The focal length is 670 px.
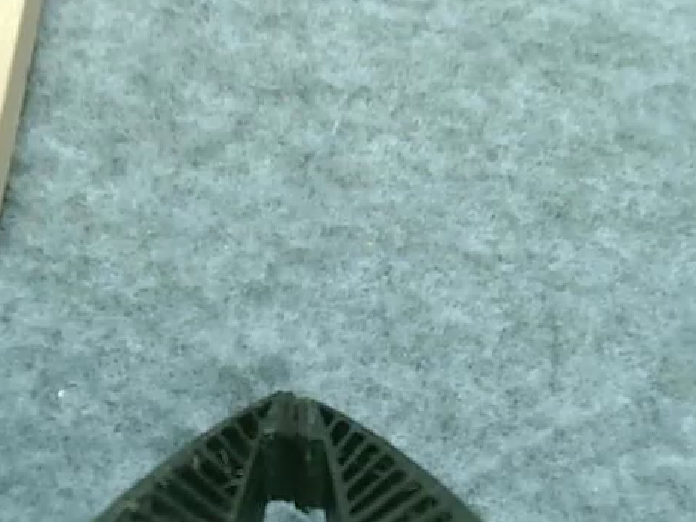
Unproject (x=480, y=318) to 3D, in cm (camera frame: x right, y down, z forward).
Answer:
(3.0, 1.3, 15.0)

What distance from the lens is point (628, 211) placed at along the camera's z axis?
6.28 inches

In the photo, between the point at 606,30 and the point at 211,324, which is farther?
the point at 606,30

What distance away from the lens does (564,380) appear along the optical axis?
5.82 inches

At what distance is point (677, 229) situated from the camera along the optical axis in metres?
0.160

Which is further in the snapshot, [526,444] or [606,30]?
[606,30]

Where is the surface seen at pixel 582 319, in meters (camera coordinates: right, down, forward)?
(0.053, 0.013, 0.152)

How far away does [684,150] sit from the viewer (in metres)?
0.165

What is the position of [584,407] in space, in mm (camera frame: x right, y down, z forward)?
(52, 32, 147)

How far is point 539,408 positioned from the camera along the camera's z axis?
146mm

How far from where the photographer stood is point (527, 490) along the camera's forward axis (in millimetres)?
141

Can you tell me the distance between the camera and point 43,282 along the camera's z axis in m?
0.143

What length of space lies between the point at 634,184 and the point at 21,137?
0.142 meters

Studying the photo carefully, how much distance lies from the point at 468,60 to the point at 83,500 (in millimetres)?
132

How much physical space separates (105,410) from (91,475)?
1.3 centimetres

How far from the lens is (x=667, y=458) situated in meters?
0.145

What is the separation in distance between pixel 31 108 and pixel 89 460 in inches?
3.13

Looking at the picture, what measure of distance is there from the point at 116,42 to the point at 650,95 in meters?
0.130

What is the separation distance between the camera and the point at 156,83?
0.157 meters

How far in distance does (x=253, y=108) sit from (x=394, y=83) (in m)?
0.034
